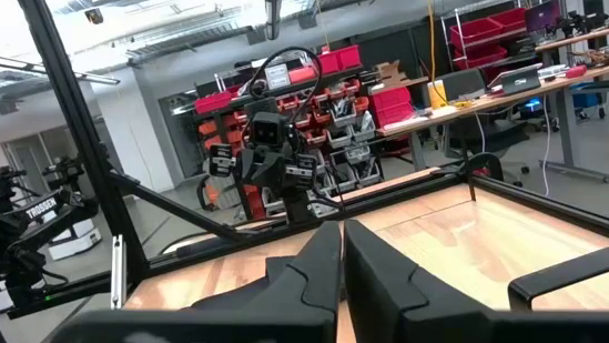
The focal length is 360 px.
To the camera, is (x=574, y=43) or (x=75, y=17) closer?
(x=574, y=43)

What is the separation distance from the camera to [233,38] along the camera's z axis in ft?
16.535

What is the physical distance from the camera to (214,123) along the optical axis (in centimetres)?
273.9

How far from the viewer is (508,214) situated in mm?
563

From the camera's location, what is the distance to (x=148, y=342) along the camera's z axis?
0.035 metres

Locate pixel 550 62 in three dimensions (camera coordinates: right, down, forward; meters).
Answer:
(2.619, -1.156, 3.787)

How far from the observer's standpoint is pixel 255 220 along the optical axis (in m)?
0.906

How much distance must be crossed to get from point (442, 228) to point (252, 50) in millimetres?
4921

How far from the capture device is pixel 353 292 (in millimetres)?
89

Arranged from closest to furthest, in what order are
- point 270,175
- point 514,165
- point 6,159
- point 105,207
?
point 270,175
point 105,207
point 514,165
point 6,159

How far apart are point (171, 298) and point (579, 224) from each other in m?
0.634

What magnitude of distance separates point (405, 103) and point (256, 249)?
208.7 centimetres

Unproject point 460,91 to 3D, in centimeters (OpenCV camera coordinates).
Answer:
(126.3, -64.5, 289.1)

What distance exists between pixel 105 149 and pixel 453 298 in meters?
0.780

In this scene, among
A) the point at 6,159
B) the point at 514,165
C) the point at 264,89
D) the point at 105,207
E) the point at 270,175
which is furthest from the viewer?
the point at 6,159

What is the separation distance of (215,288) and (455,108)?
2.238 m

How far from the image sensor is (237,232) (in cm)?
75.6

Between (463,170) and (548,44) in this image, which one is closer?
(463,170)

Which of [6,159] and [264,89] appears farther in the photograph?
[6,159]

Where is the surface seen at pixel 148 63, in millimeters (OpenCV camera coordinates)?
(-2185, -1503, 4996)

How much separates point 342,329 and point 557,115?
305.6 cm

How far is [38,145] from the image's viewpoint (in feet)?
14.880

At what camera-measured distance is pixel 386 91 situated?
249.3 cm
